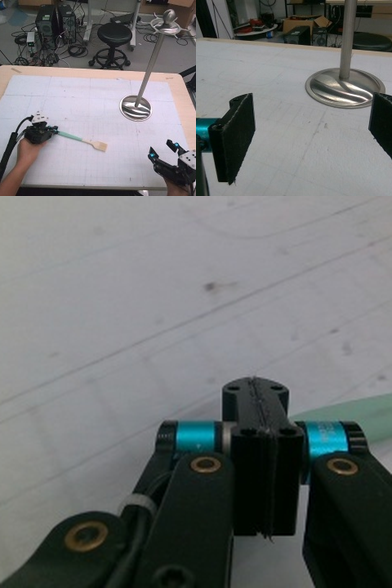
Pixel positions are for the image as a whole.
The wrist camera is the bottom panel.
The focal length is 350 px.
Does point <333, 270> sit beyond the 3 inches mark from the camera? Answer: Yes
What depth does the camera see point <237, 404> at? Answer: 3 inches
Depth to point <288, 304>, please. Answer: 6 inches
